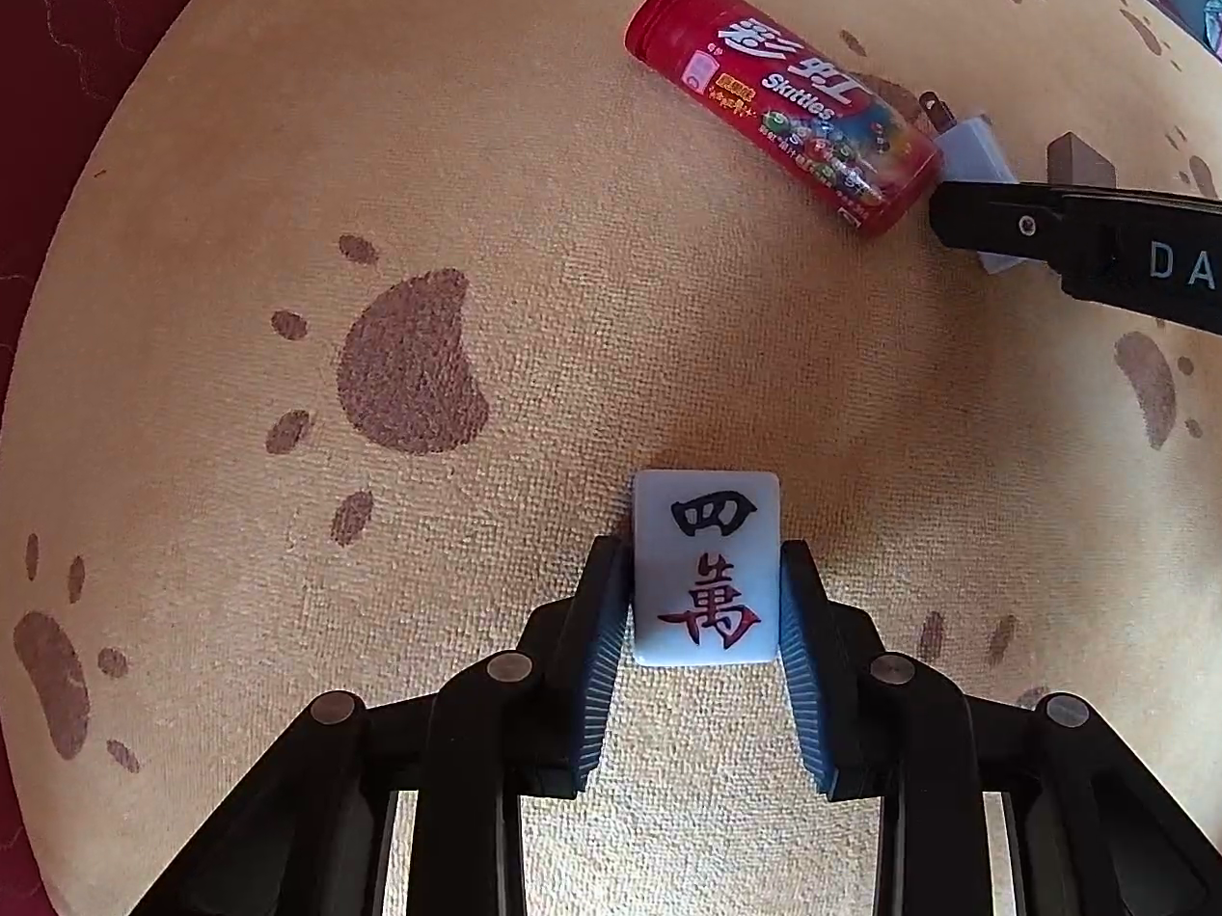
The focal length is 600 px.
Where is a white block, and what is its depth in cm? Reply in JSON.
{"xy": [707, 528], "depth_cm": 11.4}
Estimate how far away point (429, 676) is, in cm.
11.0
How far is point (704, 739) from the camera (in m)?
0.120
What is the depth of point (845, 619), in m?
0.092
